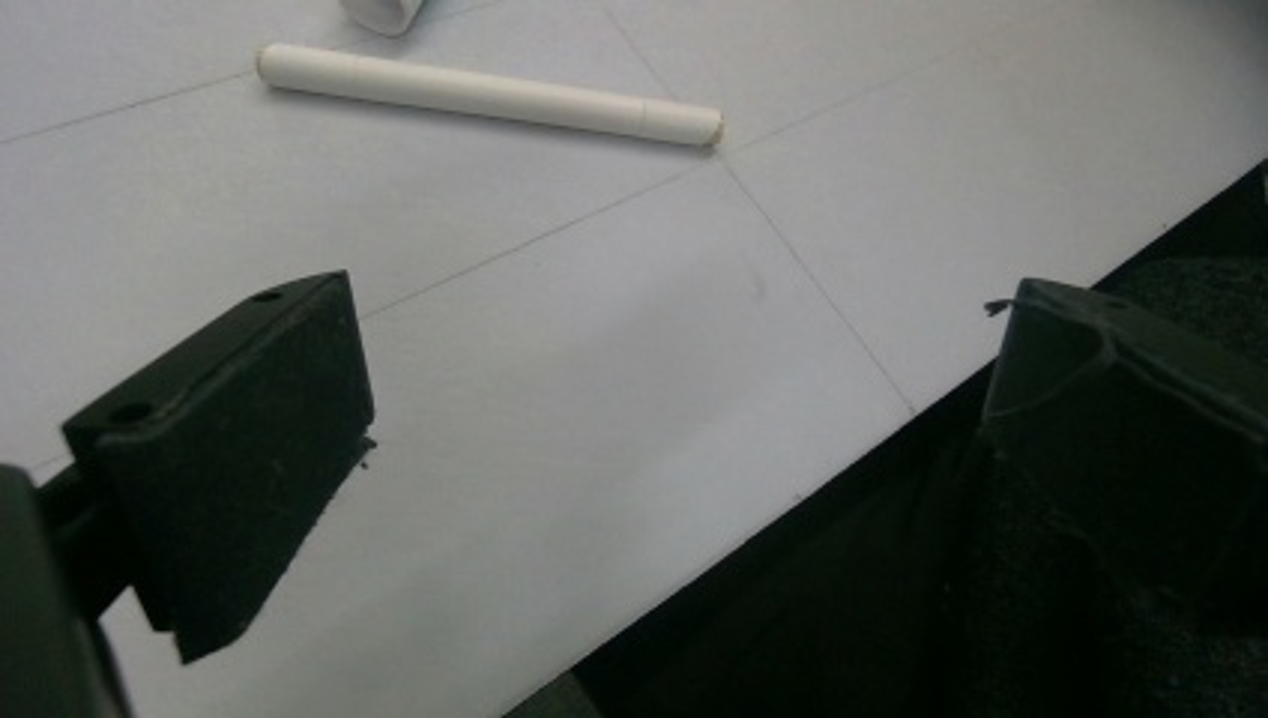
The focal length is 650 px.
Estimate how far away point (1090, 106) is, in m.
0.276
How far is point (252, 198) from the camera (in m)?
0.185
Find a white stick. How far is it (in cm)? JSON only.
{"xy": [297, 67], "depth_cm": 19.5}
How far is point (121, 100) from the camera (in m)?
0.189
